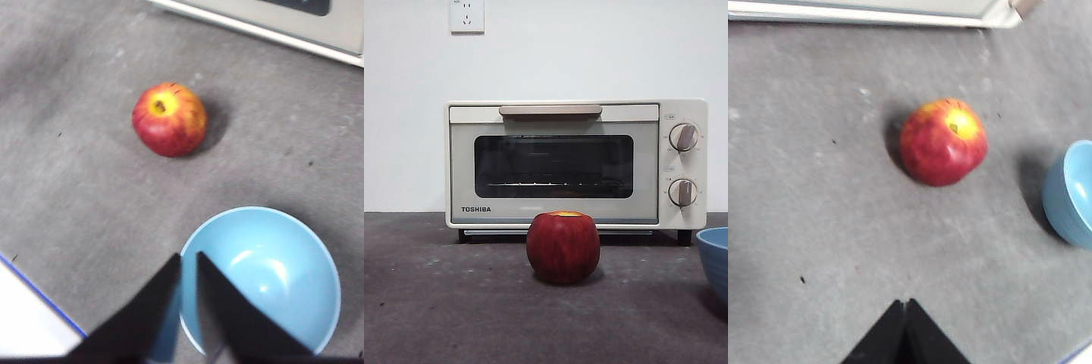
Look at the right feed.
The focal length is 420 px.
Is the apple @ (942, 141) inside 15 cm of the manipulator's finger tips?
no
